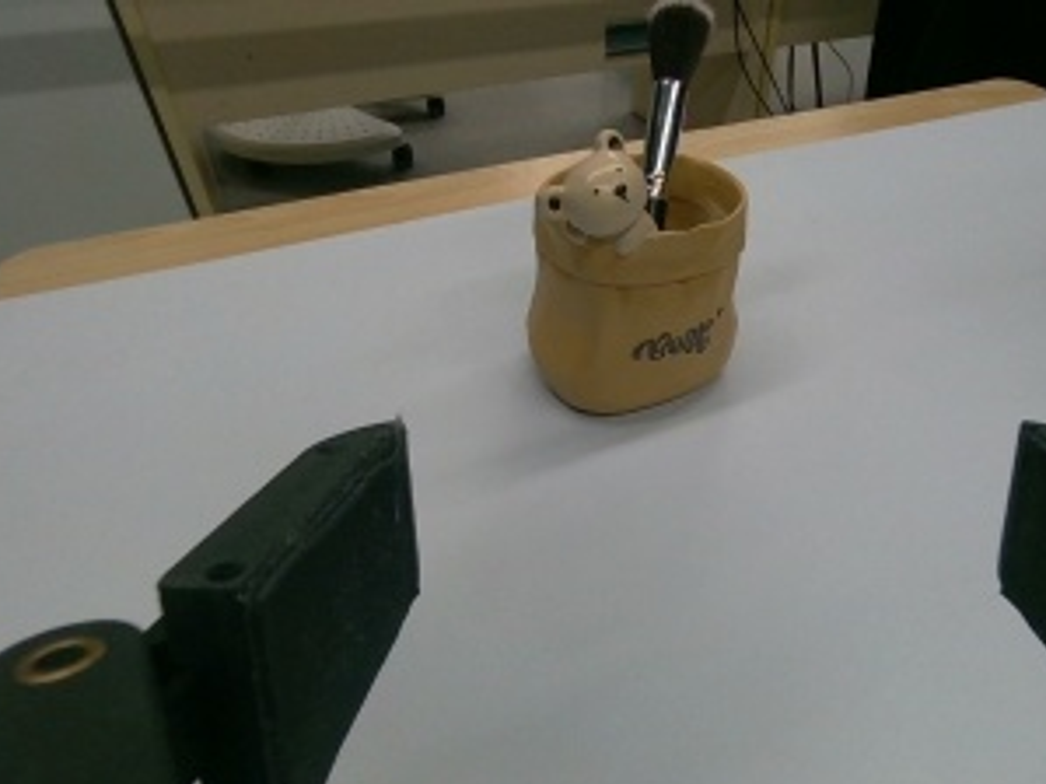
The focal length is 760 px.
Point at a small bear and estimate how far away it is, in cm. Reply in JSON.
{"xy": [596, 201], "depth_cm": 23.8}
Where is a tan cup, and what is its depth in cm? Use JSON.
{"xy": [631, 320], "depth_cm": 27.3}
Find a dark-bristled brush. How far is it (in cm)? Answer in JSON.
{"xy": [669, 61], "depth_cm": 29.1}
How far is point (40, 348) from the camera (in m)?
0.329
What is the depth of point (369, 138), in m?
1.780
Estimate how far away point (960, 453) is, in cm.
29.2
